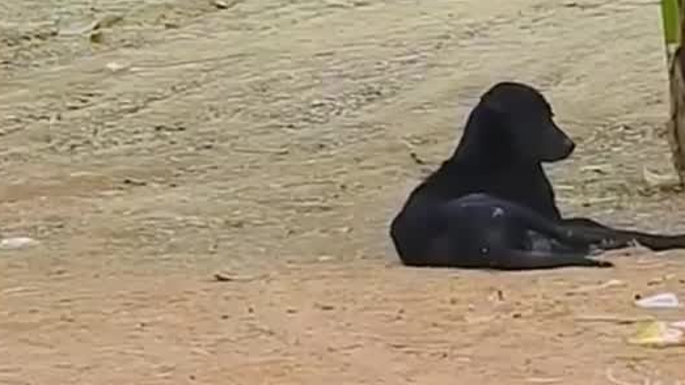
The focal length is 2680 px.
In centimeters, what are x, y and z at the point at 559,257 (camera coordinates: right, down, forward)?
(58, 17, 718)

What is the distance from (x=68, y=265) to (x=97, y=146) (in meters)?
2.91

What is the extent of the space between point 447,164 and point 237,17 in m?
6.35

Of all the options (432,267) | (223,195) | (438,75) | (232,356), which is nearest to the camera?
(232,356)

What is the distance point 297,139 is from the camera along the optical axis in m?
10.4

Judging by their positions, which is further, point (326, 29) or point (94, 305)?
point (326, 29)

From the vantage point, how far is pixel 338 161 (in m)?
9.75

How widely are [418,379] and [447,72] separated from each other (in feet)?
20.5

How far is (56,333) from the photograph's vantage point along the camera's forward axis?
21.1 ft

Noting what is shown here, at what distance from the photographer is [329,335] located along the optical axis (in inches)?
245

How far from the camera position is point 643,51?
39.4ft

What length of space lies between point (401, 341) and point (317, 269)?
119 centimetres

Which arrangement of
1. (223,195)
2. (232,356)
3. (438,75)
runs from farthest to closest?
(438,75)
(223,195)
(232,356)

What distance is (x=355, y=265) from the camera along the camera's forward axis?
7.34m

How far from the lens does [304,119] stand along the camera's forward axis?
35.6 feet

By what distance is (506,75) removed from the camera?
11.6 meters

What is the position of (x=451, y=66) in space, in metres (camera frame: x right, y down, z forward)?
(0.49, -0.56, 11.96)

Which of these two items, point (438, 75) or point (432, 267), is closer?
point (432, 267)

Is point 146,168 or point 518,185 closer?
point 518,185

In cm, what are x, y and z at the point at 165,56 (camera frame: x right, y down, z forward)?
(-84, -64, 1269)

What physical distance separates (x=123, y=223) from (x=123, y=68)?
4.02m

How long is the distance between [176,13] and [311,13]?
0.74m

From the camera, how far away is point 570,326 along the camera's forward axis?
6192mm
